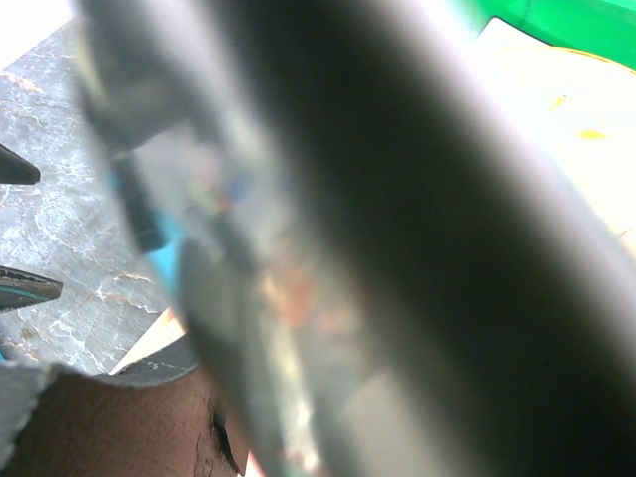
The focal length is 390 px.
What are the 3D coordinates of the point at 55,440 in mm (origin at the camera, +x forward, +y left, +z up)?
(34, 23, -18)

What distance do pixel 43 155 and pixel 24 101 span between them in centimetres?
8.2

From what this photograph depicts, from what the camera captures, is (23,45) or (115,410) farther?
(23,45)

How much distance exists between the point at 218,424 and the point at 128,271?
0.261m

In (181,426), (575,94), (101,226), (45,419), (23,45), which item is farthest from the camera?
(23,45)

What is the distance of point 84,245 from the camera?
317mm

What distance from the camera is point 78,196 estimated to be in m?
0.338

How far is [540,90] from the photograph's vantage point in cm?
29.8

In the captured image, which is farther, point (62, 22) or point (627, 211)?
point (62, 22)

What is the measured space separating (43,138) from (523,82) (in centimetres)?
43.0

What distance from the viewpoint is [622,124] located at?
278 mm

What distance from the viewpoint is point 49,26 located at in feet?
1.437

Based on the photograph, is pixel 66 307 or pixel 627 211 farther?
pixel 66 307

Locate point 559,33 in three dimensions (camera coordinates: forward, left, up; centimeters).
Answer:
(31.2, -19.4, 16.5)

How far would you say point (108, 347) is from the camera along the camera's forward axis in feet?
0.919

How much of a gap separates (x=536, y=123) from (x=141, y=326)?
1.085 ft

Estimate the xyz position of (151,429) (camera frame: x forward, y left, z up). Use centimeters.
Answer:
(5.1, 2.2, -2.5)

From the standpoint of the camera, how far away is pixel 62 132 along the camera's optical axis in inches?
14.59

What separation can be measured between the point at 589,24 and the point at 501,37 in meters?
0.060

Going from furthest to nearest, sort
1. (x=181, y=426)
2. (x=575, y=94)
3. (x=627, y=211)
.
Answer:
(x=575, y=94) > (x=627, y=211) > (x=181, y=426)

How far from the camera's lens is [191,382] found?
6.4 centimetres

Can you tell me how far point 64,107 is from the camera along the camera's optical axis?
1.260 ft

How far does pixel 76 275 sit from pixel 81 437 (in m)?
0.318
